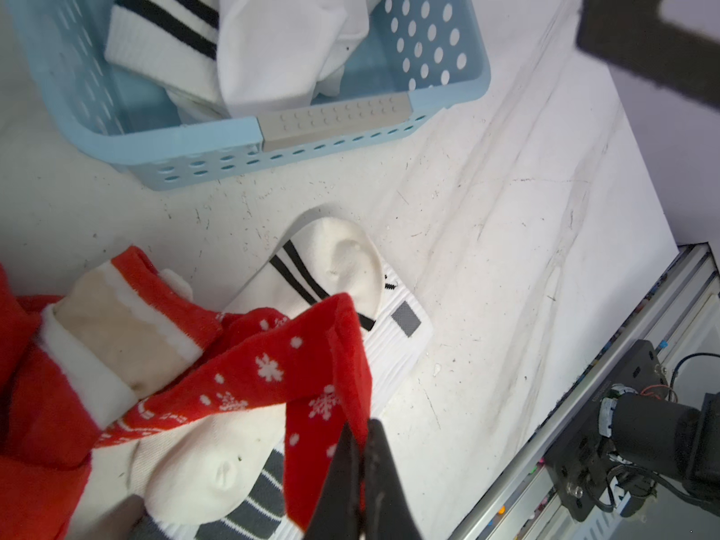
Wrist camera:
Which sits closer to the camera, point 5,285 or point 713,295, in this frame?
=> point 5,285
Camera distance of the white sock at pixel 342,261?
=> roughly 20.1 centimetres
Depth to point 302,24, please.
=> roughly 15.5 centimetres
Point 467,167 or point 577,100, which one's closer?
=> point 467,167
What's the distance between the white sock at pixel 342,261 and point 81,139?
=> roughly 13.3 centimetres
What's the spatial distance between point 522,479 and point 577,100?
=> roughly 38.8 centimetres
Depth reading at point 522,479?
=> roughly 27.8 centimetres
